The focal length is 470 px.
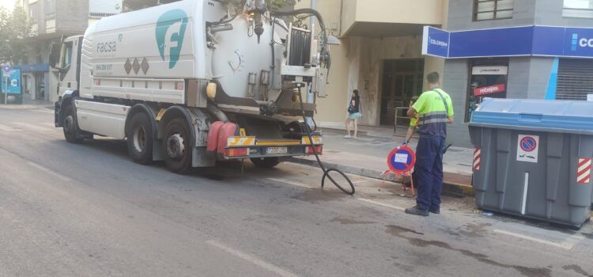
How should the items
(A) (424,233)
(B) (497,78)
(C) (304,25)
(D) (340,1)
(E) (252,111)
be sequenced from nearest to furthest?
(A) (424,233) → (E) (252,111) → (C) (304,25) → (B) (497,78) → (D) (340,1)

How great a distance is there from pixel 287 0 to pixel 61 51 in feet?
20.6

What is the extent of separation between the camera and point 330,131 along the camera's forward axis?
17516mm

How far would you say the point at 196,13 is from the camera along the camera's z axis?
7961 mm

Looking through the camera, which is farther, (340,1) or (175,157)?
(340,1)

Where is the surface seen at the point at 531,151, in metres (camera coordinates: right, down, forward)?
(3.01, 0.17, 6.05)

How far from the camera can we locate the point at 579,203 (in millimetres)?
5688

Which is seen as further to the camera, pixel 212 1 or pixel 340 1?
pixel 340 1

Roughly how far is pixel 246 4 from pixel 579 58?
9244mm

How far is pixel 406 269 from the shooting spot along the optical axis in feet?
13.8

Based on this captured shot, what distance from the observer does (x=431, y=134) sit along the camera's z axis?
6352 mm

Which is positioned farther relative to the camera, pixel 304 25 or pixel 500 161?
pixel 304 25

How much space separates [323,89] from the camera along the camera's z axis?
27.5ft

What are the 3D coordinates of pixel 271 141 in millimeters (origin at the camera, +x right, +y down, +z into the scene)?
(-441, 49, 8391)

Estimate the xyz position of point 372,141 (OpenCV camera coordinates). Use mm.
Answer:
(2386, 87, 14805)

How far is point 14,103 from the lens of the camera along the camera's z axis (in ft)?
101

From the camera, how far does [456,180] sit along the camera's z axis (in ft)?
27.1

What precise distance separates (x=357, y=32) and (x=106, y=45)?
9.33 metres

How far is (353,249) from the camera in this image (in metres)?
4.72

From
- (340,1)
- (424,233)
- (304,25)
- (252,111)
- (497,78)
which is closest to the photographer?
(424,233)

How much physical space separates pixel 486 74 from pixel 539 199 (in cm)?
825

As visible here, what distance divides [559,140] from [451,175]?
10.6 ft

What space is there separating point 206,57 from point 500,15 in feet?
29.7
